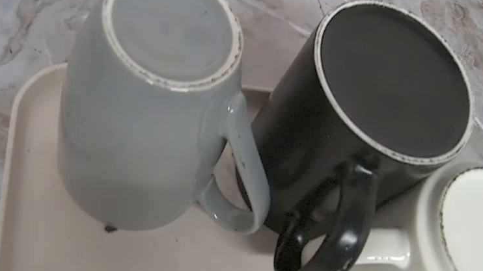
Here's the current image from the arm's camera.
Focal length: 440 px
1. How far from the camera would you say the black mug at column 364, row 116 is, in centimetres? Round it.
17 cm
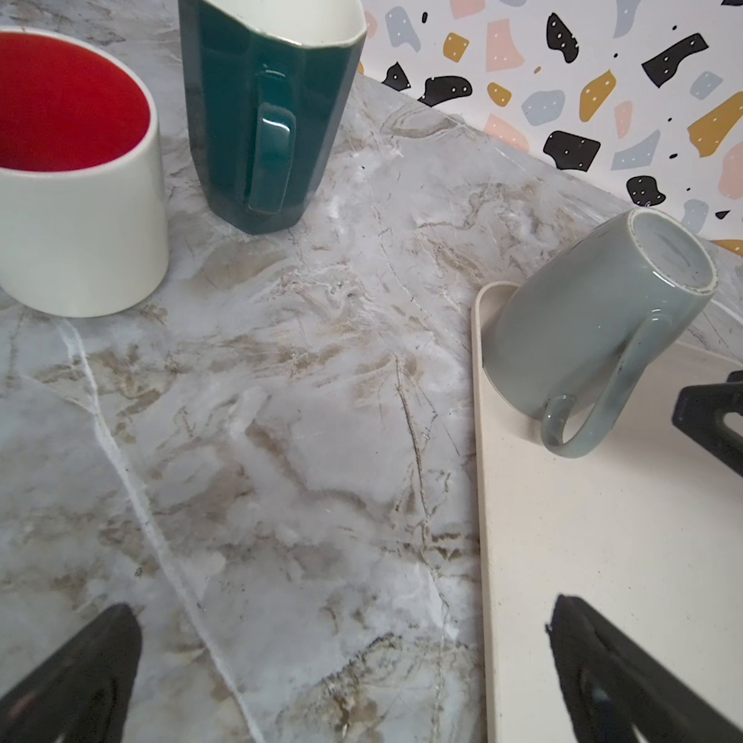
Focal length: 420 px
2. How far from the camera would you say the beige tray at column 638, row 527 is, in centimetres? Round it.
25 cm
